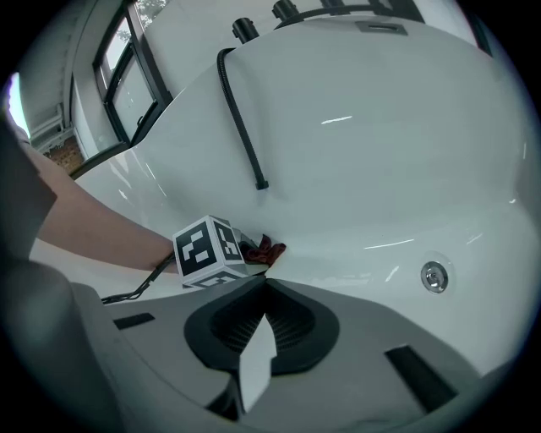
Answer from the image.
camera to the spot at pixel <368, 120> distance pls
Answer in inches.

5.6 in

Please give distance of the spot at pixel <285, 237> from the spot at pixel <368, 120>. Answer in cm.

27.7 cm

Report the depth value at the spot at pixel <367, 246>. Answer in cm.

24.0 cm

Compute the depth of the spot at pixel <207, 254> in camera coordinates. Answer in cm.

12.7 cm

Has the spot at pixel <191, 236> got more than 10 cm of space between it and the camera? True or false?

true

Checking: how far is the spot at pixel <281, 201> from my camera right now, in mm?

254 mm

